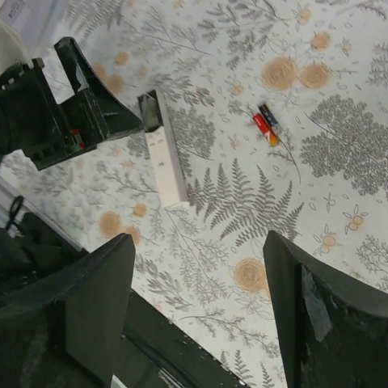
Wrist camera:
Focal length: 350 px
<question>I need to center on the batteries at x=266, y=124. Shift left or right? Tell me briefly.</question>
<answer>Right for the batteries at x=266, y=124.</answer>
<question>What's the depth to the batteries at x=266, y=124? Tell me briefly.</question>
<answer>Somewhere near 403mm.</answer>
